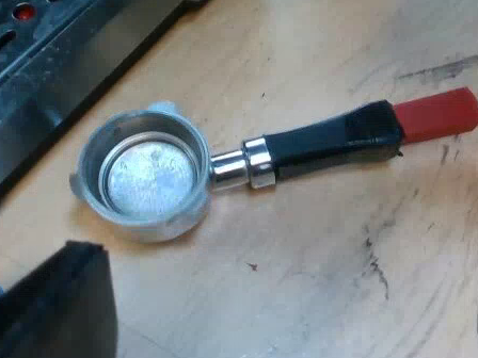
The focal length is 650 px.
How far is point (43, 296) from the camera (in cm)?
9.2
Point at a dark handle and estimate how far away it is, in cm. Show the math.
Location: (367, 134)
Edge pixels: (272, 163), (400, 124)
Apparent span = √((400 − 272)² + (163 − 124)²) = 134 px
Real span ≈ 7.0 cm
Depth = focal length × real span / apparent span = 650 × 7.0 / 134 = 34.0 cm
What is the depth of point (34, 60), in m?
0.306
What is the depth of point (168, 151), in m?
0.319
